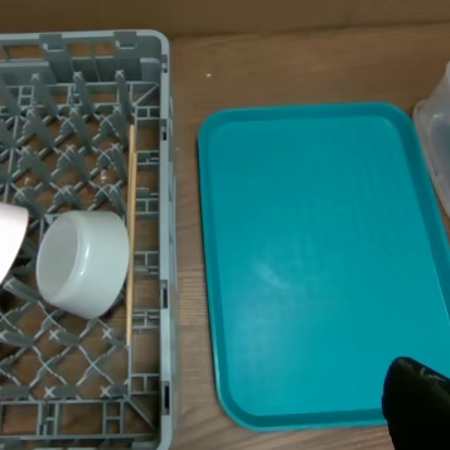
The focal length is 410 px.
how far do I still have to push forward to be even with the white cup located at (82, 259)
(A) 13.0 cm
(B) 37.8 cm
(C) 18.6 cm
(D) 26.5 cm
(D) 26.5 cm
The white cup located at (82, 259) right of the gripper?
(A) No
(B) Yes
(A) No
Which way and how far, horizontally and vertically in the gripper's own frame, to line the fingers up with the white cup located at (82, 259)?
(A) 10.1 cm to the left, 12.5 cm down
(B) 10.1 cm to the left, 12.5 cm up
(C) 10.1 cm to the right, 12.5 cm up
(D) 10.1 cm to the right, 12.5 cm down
(A) 10.1 cm to the left, 12.5 cm down
